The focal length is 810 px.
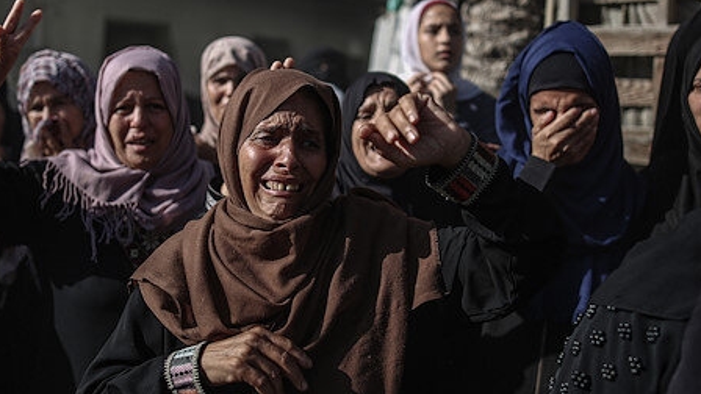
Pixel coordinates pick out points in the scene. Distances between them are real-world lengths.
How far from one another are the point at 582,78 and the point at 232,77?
7.75 ft

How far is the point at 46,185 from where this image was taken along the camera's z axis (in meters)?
2.75

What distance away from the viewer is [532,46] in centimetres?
273

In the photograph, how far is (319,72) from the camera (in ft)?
21.5

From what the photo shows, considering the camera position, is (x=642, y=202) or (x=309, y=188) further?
(x=642, y=202)

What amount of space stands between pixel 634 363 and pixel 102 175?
1.87m

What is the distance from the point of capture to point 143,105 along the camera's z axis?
2.87 metres

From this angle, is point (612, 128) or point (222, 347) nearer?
point (222, 347)

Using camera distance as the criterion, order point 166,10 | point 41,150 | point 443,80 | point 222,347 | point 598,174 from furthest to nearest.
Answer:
1. point 166,10
2. point 443,80
3. point 41,150
4. point 598,174
5. point 222,347

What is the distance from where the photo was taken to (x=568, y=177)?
8.25ft

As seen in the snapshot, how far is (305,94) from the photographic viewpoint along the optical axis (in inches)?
82.3

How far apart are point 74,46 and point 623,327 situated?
10.9m

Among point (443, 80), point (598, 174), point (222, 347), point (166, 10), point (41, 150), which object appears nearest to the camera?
point (222, 347)

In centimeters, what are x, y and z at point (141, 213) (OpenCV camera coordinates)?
(-71, 6, 276)

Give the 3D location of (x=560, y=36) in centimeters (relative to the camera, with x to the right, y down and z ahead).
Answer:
(67, -51, 261)

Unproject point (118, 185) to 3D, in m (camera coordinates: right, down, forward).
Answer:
(-0.80, -0.04, 2.80)

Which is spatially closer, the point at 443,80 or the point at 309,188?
the point at 309,188

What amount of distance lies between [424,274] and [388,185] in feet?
3.67

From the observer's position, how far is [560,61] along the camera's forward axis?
2.54m

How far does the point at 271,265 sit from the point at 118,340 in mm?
462

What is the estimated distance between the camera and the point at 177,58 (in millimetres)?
12936

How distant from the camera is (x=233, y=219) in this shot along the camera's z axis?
2070mm

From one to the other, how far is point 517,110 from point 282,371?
135 cm
